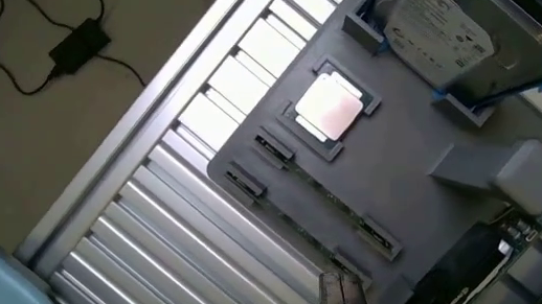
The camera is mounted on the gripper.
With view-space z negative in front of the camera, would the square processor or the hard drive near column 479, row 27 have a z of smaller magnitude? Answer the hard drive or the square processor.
the hard drive
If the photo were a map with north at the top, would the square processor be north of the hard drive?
no
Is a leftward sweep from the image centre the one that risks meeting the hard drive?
no
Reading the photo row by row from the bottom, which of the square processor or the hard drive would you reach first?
the square processor
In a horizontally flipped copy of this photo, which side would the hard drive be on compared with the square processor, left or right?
left
